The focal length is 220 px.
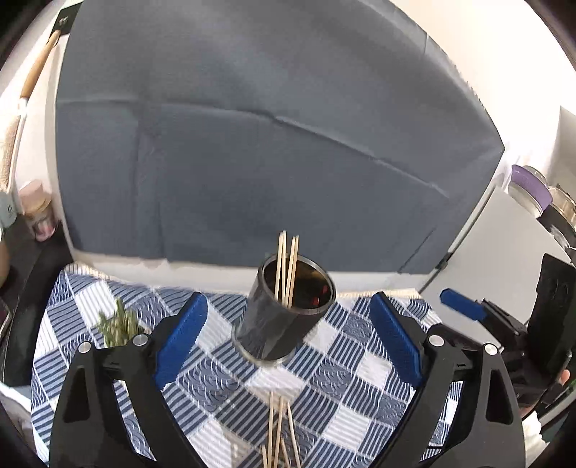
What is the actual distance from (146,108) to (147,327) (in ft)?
1.10

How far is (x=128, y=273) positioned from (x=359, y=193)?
0.52 meters

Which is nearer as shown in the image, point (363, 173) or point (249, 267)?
point (363, 173)

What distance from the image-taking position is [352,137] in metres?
0.34

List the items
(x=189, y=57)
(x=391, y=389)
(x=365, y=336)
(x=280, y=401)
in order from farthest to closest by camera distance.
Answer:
(x=365, y=336) > (x=391, y=389) > (x=280, y=401) > (x=189, y=57)

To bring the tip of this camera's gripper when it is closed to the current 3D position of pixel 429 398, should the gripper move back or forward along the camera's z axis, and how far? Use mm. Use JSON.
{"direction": "back", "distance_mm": 89}

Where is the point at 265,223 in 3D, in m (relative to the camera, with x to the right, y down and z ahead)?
(-0.041, -0.021, 0.410)

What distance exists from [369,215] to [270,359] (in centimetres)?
35.8

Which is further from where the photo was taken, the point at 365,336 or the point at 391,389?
the point at 365,336

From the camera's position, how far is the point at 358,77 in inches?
10.75

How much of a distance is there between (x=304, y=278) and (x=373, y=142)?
26.9cm

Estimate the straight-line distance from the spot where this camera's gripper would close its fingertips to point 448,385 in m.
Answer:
0.10

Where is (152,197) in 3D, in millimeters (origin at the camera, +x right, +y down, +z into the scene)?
(-224, -61, 316)

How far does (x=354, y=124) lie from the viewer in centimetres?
32.6

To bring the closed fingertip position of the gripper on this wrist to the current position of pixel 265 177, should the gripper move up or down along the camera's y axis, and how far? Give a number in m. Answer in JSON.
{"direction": "up", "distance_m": 0.127}

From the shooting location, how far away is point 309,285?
330 millimetres

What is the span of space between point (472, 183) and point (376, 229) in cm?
40.8

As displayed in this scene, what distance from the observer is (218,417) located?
22.1cm

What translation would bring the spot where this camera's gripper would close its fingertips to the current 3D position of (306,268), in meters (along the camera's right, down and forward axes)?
(0.030, 0.016, 0.194)

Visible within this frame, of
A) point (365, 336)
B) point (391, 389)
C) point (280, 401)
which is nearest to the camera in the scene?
point (280, 401)

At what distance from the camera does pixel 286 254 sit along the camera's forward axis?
0.31 meters

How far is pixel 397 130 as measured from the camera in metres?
0.35

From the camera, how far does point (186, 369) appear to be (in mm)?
264

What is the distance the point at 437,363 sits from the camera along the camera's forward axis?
0.05 m

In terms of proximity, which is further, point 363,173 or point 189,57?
point 363,173

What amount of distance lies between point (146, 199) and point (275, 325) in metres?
0.29

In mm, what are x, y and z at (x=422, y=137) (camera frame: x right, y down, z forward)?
(285, -204, 369)
